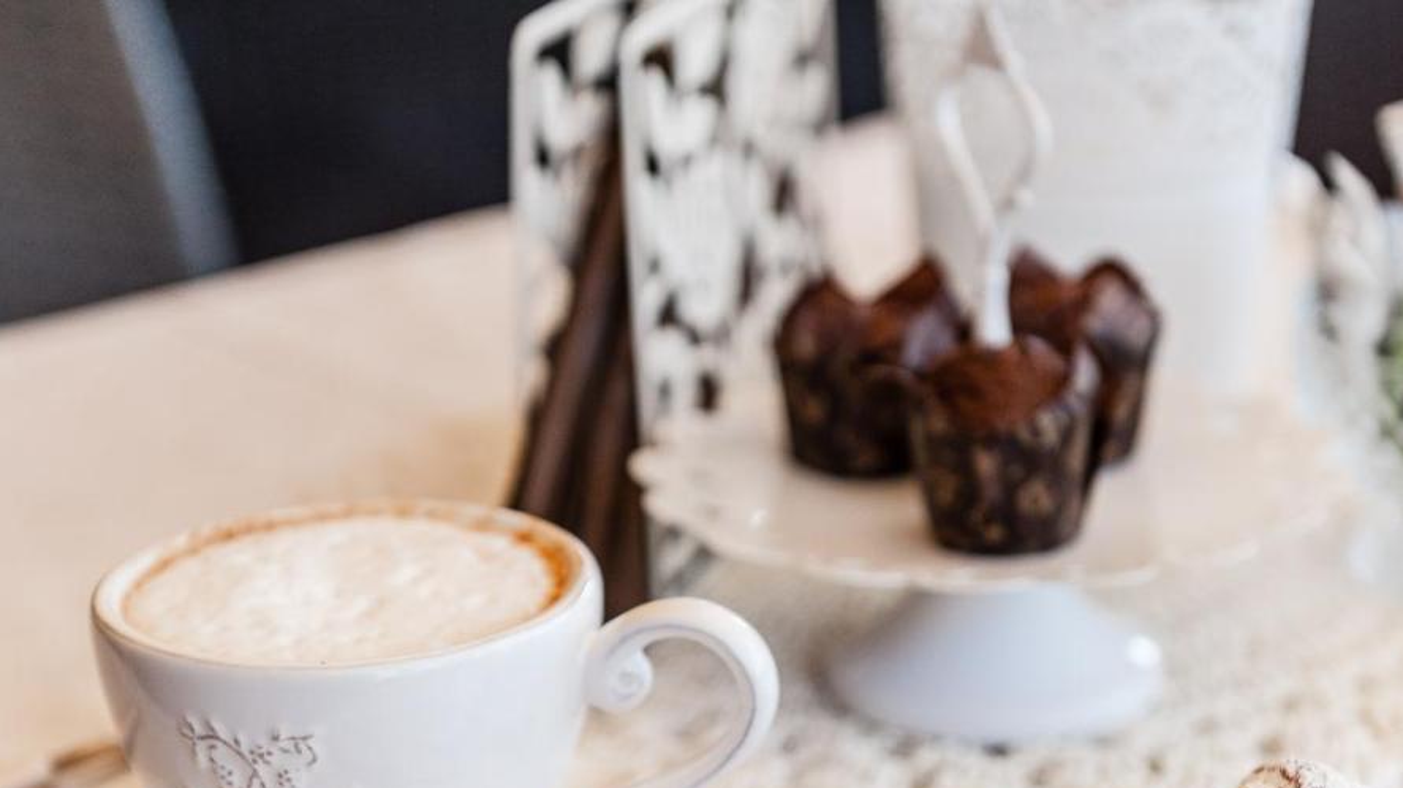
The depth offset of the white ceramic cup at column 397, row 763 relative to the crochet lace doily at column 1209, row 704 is -18.6 centimeters.
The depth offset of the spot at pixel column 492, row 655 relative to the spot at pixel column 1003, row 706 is -16.9 centimeters.
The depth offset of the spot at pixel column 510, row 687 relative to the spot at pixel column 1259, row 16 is -30.0 centimeters.
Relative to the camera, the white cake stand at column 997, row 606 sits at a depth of 82.0 centimeters.
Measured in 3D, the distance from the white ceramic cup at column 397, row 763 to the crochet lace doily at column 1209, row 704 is 27.2 centimeters.
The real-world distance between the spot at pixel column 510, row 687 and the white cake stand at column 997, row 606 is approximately 21.3 centimeters.
